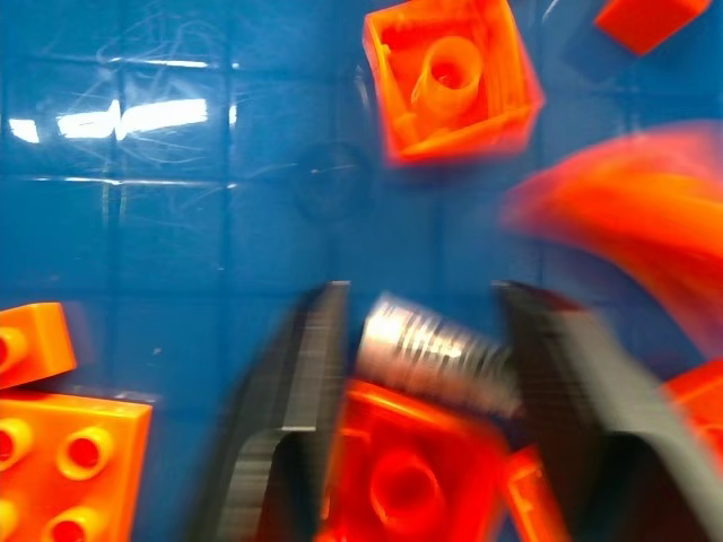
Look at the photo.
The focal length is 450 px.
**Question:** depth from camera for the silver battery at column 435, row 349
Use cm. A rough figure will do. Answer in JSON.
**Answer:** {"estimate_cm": 11}

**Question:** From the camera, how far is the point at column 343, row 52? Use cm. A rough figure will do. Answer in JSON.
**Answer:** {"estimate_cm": 12}

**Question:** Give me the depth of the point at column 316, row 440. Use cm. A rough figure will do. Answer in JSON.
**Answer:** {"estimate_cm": 6}

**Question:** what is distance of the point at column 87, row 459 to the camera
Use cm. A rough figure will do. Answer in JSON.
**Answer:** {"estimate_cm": 10}

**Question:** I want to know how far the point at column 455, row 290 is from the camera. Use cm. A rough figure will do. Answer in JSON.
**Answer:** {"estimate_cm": 12}

